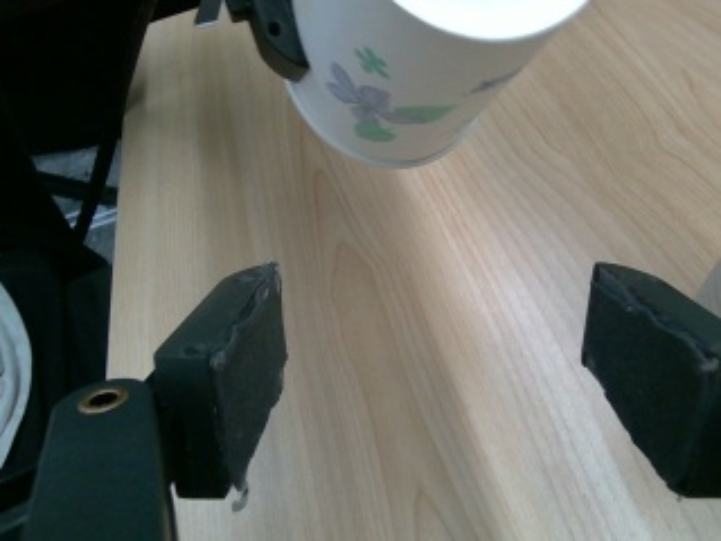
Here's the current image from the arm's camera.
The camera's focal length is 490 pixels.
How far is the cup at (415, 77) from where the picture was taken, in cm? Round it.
Roughly 10cm.
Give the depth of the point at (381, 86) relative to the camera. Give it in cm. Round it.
Depth: 11cm.
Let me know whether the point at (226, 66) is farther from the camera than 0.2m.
Yes.
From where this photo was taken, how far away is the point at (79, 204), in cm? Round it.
I'd estimate 131cm.
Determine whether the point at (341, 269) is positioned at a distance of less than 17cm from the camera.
No.
